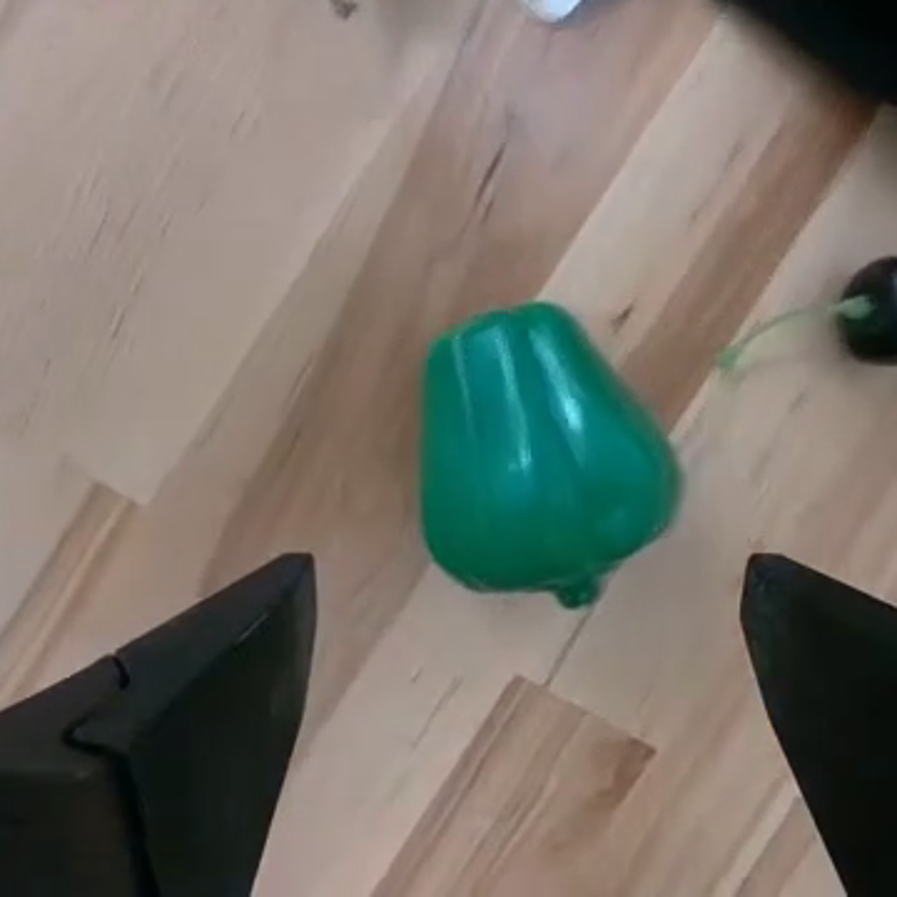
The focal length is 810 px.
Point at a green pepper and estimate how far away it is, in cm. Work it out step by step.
Location: (541, 459)
Opposite edges: (548, 591), (554, 304)
Size in pixels = √((554 - 548)² + (591 - 304)²) = 287 px
True size ≈ 5.3 cm
Depth = focal length × true size / size in pixels = 810 × 5.3 / 287 = 15.0 cm
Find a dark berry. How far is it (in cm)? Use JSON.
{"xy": [895, 305], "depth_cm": 17.4}
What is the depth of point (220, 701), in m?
0.074
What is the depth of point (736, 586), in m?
0.197
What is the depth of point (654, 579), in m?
0.192
